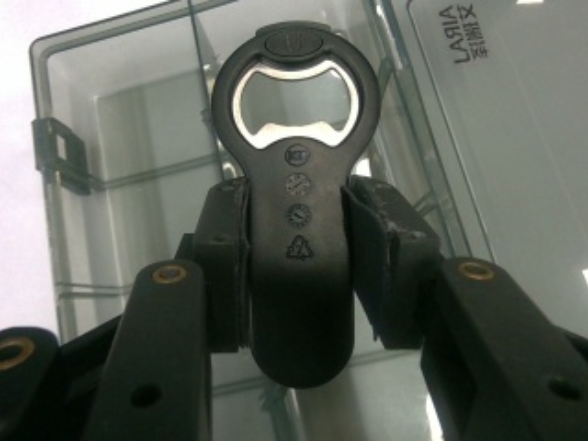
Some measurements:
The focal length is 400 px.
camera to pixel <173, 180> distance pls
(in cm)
17.8 centimetres
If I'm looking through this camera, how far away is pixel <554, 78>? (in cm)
17.6 centimetres
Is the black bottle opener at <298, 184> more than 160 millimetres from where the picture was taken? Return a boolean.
false
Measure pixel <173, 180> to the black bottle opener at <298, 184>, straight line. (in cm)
10.6 centimetres
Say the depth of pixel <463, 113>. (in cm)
17.6 centimetres
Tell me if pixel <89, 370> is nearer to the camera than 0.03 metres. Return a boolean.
false
